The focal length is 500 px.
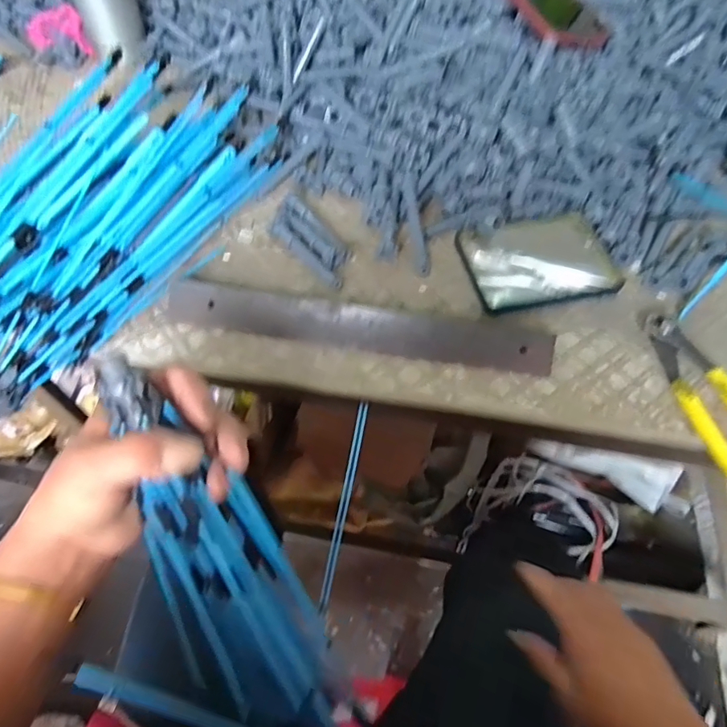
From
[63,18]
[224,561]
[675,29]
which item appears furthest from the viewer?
[63,18]

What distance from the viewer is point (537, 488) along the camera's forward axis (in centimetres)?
109.0

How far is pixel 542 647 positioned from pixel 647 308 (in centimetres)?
29.2

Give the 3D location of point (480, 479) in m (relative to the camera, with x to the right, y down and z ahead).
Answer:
(0.251, 0.249, 1.069)

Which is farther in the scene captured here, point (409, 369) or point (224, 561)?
point (409, 369)

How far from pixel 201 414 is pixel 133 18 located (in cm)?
60.5

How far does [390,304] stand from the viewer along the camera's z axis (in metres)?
0.435

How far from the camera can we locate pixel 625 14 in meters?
0.543

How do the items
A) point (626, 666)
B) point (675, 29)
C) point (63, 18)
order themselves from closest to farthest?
1. point (626, 666)
2. point (675, 29)
3. point (63, 18)

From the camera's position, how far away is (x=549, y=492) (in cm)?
107.4

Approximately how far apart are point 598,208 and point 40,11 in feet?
2.424

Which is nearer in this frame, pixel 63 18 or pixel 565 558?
pixel 63 18

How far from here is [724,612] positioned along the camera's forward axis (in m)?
0.975

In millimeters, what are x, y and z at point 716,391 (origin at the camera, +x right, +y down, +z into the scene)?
(273, 22, 392)

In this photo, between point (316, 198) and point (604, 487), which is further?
point (604, 487)

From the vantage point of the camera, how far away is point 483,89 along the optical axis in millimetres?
503

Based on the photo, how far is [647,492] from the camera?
98.5cm

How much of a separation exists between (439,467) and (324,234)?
0.719m

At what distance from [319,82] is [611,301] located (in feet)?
1.278

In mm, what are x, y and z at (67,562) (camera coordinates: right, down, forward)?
(-161, 108, 264)

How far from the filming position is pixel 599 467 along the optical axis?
3.354ft

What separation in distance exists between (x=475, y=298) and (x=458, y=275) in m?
0.030

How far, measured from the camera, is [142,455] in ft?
0.776
